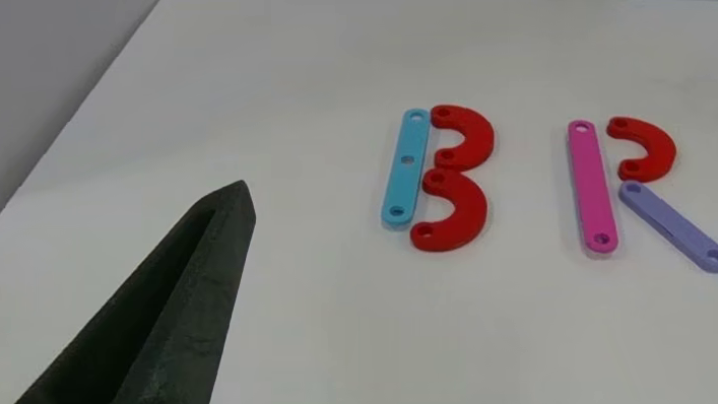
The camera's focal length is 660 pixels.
Prompt: Between the spot at pixel (683, 194) and the spot at pixel (388, 50), what's closest to the camera? Return JSON.
Response: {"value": "spot at pixel (683, 194)"}

Prompt: For the spot at pixel (21, 92) and the spot at pixel (215, 48), which is farther from the camera? Return JSON.
Response: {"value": "spot at pixel (215, 48)"}

Prompt: Distance from camera to the spot at pixel (598, 190) minus distance to the spot at pixel (566, 325): what is it (cm)? Return JSON.
Response: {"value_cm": 5.5}

